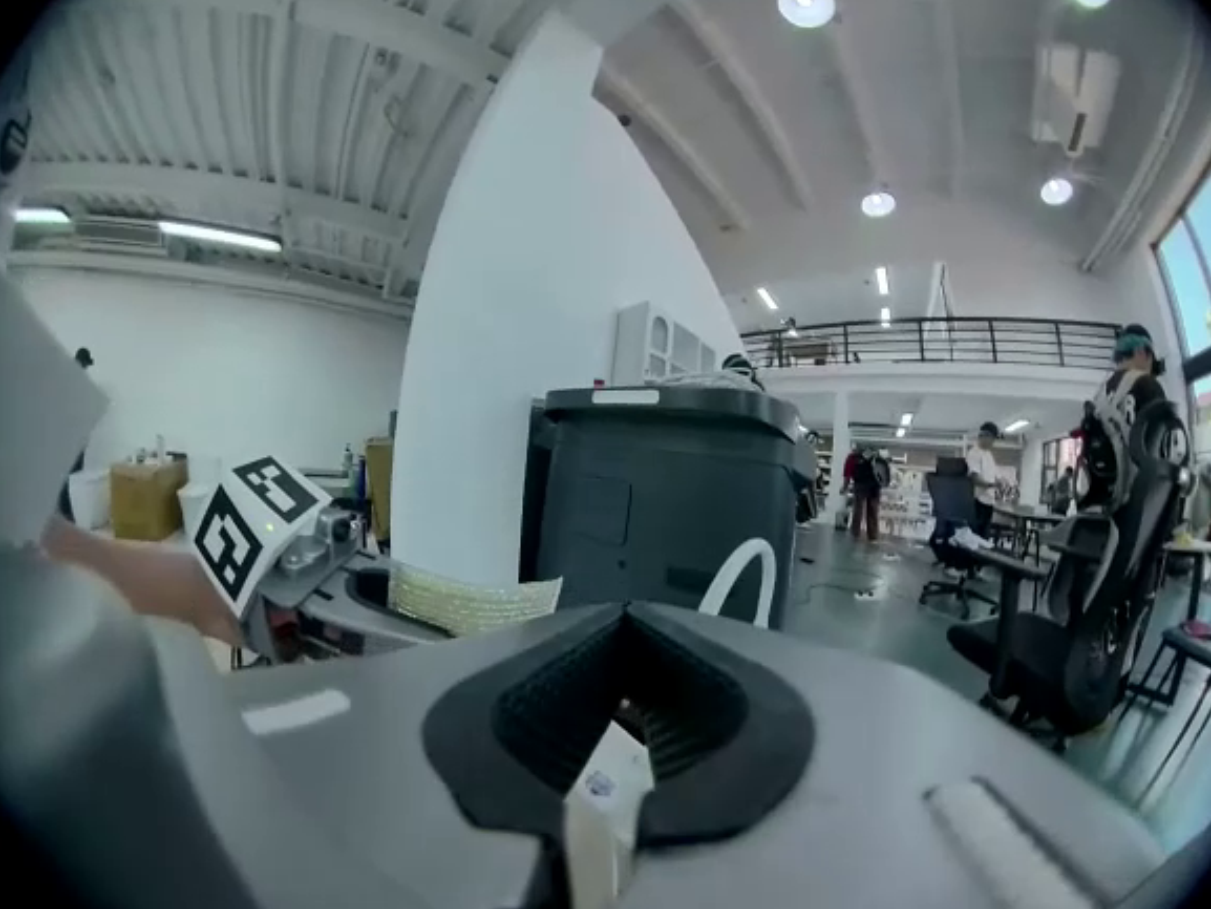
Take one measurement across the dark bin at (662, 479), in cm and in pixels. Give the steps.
Actual size: about 48.3 cm
Opposite edges: (547, 486), (794, 513)
Apparent size = sqrt((794 - 547)^2 + (513 - 486)^2) = 248 px
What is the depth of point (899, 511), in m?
3.641
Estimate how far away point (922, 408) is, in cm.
379.7
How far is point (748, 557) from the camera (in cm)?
27.6
